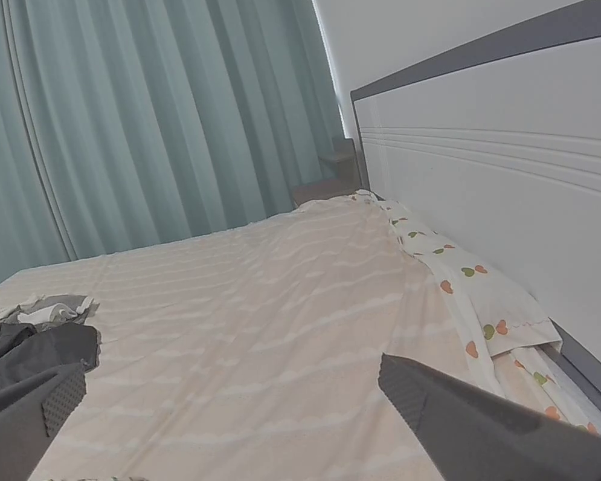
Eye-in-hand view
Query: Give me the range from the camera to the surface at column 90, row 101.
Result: 133.2 cm
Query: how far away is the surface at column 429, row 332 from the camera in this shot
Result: 43.5 cm
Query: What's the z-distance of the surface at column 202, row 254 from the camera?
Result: 114.2 cm
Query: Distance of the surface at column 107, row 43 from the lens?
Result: 124.6 cm
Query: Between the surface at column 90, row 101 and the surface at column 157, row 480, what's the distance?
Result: 174.6 cm
